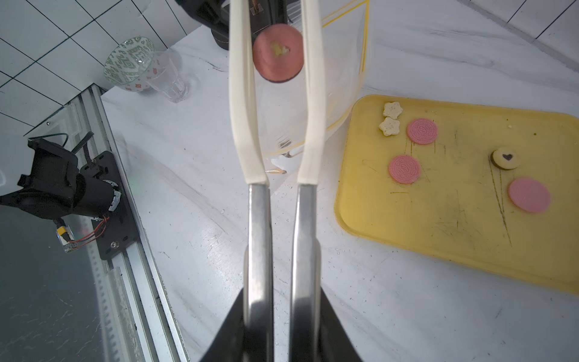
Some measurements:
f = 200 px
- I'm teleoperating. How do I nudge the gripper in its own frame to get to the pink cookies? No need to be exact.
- 22 centimeters to the right, then 1 centimeter up, then 25 centimeters forward
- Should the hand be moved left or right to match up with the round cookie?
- Right
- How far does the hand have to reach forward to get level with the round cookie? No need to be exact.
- ~21 centimeters
